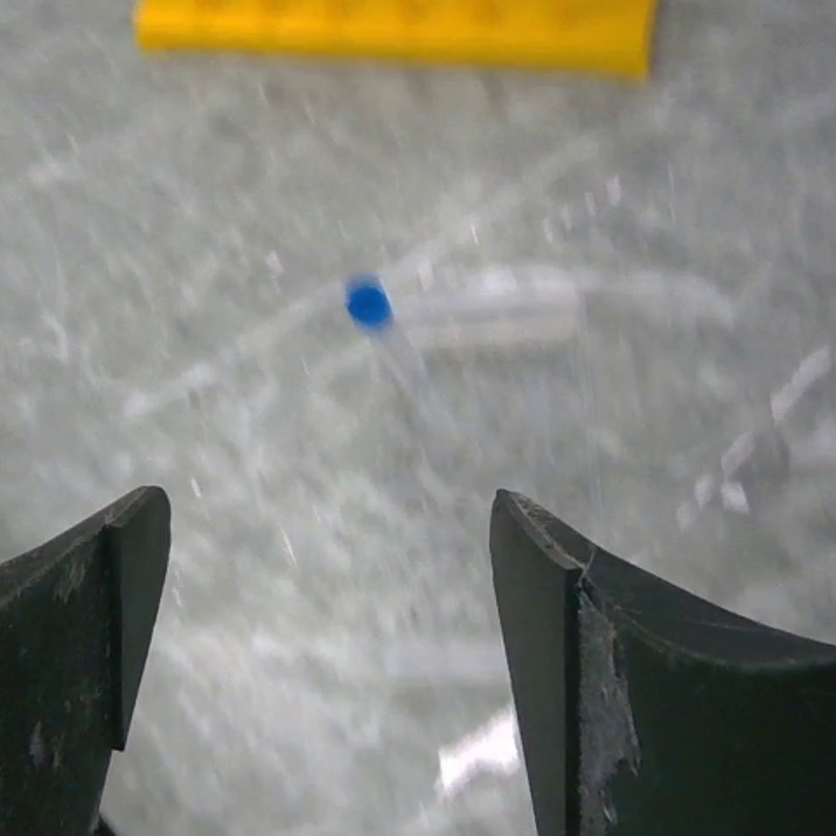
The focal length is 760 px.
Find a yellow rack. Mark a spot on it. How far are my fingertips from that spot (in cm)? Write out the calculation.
Where the fingertips would meet: pixel (329, 510), depth ≈ 14.9 cm
Yellow rack: pixel (587, 35), depth ≈ 30.4 cm
Ahead = object depth − fingertip depth = 30.4 − 14.9 = 15.5 cm
Right of the fingertips ≈ 9.8 cm
Down from the fingertips ≈ -17.2 cm
Distance = √(ahead² + right² + down²) = √(15.5² + 9.8² + (-17.2)²) = 25.1 cm
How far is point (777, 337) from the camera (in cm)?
27.9
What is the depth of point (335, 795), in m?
0.281
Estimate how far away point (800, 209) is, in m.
0.287
